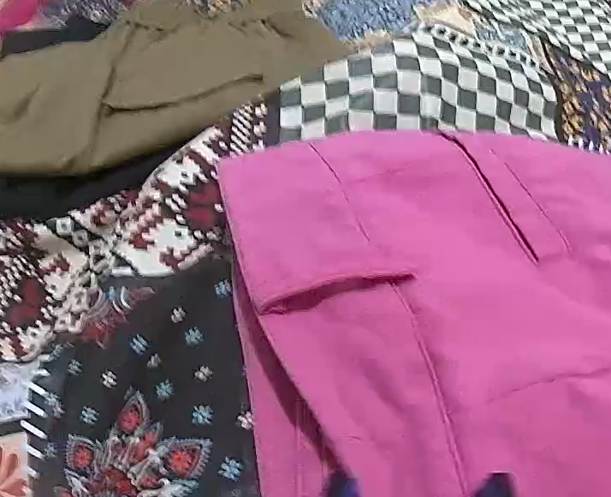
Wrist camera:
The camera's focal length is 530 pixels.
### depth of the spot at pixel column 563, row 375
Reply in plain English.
The spot at pixel column 563, row 375 sits about 12.3 cm away.

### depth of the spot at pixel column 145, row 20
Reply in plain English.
The spot at pixel column 145, row 20 sits about 42.0 cm away.

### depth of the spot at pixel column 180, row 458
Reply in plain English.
The spot at pixel column 180, row 458 sits about 15.2 cm away.

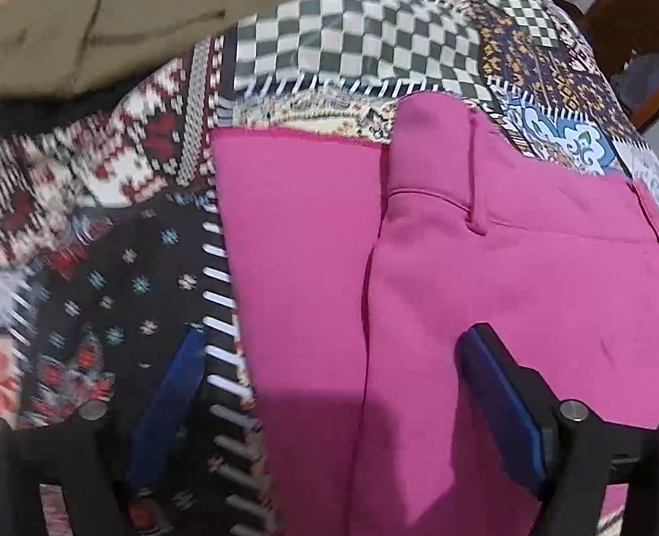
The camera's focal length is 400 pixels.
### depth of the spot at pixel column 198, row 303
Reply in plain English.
The spot at pixel column 198, row 303 sits about 13.5 cm away.

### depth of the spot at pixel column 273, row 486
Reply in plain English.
The spot at pixel column 273, row 486 sits about 10.7 cm away.

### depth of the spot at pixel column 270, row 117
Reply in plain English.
The spot at pixel column 270, row 117 sits about 19.7 cm away.

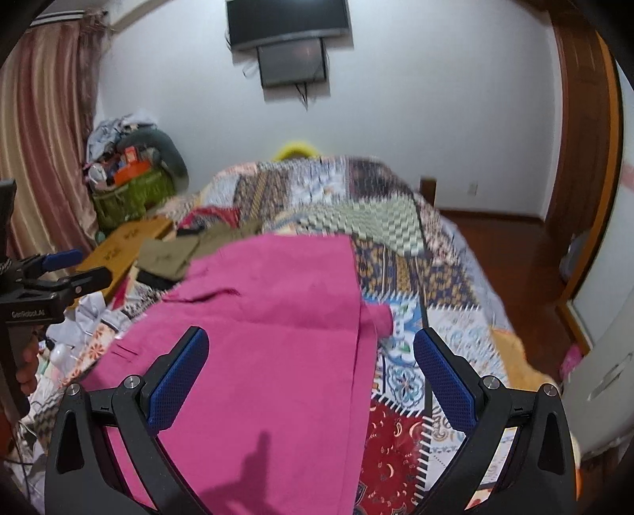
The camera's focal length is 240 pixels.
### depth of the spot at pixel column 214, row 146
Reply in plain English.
The spot at pixel column 214, row 146 sits about 149.8 cm away.

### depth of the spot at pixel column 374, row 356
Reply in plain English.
The spot at pixel column 374, row 356 sits about 24.2 cm away.

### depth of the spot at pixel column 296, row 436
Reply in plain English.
The spot at pixel column 296, row 436 sits about 16.0 cm away.

